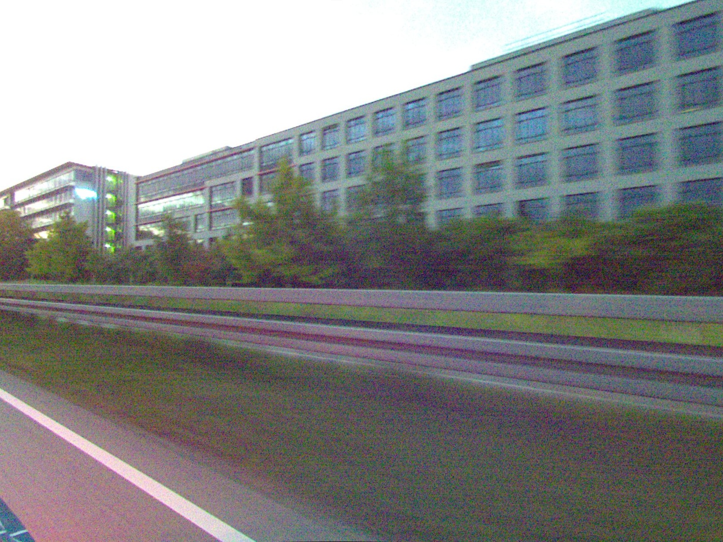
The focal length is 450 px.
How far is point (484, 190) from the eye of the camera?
37.6 metres

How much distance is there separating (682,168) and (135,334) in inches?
1319

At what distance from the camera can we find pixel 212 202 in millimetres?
60121

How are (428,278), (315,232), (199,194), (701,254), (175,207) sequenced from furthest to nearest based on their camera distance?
(175,207), (199,194), (315,232), (428,278), (701,254)

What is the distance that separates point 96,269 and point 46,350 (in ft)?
166

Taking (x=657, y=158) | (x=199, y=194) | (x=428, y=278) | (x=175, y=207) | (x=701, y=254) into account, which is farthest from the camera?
(x=175, y=207)

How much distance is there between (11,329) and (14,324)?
4.04ft

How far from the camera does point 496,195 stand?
36.9m

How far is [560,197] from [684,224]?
11.6 m

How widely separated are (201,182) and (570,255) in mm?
51865

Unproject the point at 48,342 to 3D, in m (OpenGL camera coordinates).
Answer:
(-6.92, -1.54, -9.63)

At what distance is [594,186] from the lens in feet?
108

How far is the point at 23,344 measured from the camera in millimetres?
9742

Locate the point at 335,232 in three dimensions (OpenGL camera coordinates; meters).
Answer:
(-2.01, 2.81, -33.74)

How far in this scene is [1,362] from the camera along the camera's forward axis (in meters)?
7.98

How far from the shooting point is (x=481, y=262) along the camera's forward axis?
27.8 m

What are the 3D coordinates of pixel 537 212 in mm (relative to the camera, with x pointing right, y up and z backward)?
(15442, 4980, -40422)

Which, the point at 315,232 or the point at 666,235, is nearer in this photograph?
the point at 666,235

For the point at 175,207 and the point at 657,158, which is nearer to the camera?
the point at 657,158

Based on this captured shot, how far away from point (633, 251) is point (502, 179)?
20.4 m

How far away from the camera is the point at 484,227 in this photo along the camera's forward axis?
28.1 m

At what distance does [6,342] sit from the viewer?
9.79m

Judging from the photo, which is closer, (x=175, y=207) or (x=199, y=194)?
(x=199, y=194)
